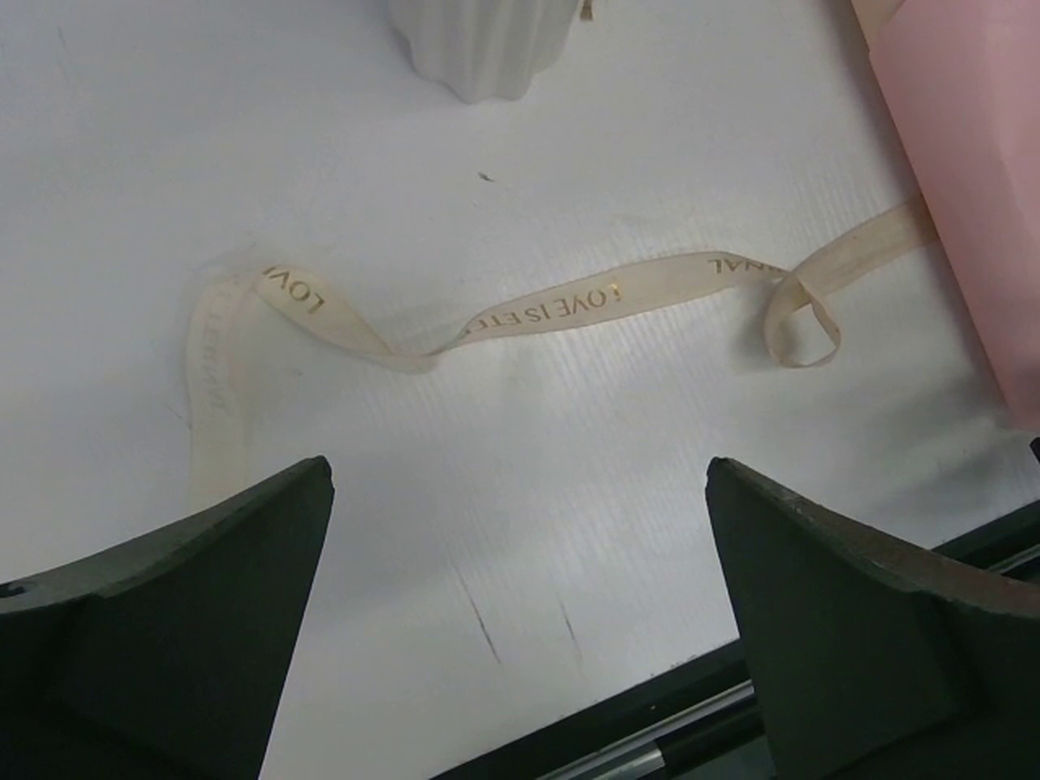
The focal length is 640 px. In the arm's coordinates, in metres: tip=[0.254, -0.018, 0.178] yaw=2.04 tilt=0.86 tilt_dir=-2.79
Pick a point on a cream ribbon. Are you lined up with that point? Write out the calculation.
Cream ribbon: at (647, 285)
Spot straight below the gripper: (476, 423)
Error right in the picture: about 0.086 m
Error up in the picture: about 0.068 m
Picture right, in the arm's axes = (cos(yaw), sin(yaw)) = (cos(2.04), sin(2.04)) = (-0.452, 0.892)
Picture up, in the arm's axes = (-sin(yaw), cos(yaw)) = (-0.892, -0.452)
Move = error right * picture right + error up * picture up = 0.086 * (-0.452, 0.892) + 0.068 * (-0.892, -0.452) = (-0.100, 0.046) m
Target = tip + move = (0.254, -0.018) + (-0.100, 0.046) = (0.154, 0.028) m
Length of the move = sqrt((-0.100)^2 + 0.046^2) = 0.110 m
Lined up (within 0.02 m)? 0.110 >= 0.02, so no
